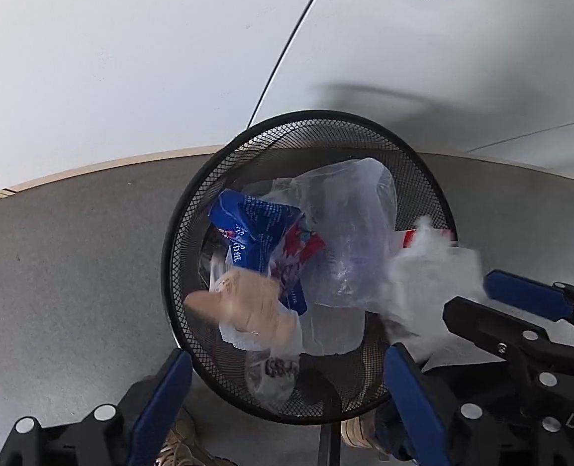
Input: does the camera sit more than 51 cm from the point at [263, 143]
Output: No.
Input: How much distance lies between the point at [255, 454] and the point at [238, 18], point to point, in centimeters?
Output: The distance is about 58.7 cm.
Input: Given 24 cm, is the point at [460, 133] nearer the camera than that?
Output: No.
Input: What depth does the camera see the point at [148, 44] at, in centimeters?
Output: It's roughly 13.0 cm from the lens.
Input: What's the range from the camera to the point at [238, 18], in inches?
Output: Roughly 4.9 in from the viewpoint.
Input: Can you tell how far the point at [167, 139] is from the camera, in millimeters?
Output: 292 mm.
